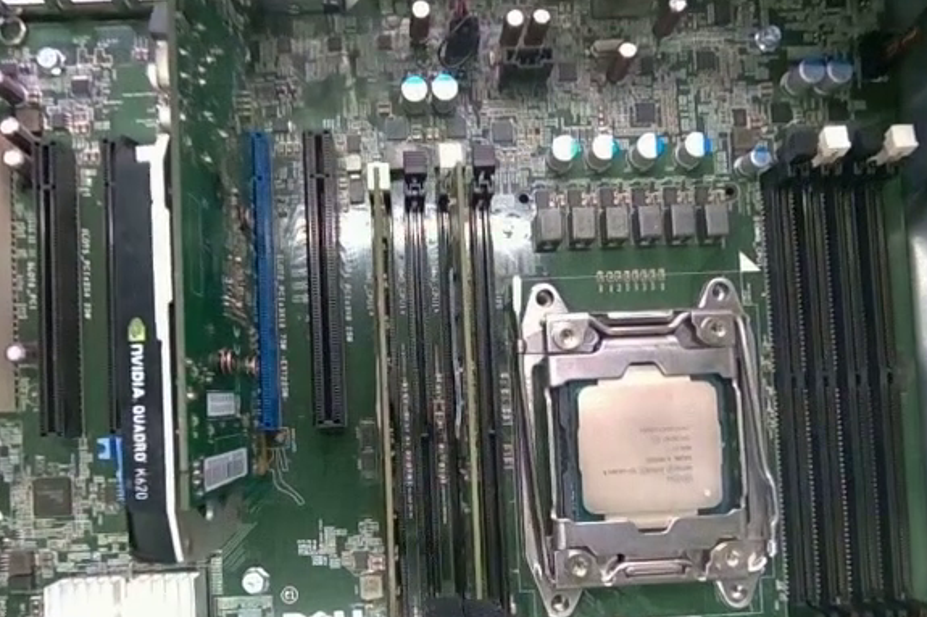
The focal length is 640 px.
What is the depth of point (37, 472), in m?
0.19
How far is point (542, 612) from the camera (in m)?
0.20
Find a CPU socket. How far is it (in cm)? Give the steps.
Position in the image: (645, 482)
Edge pixels: (519, 449), (765, 434)
Apparent span = √((765 − 519)² + (449 − 434)²) = 246 px
Physical span ≈ 7.6 cm
Distance from the camera = focal length × physical span / apparent span = 640 × 7.6 / 246 = 19.8 cm
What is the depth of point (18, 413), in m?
0.20
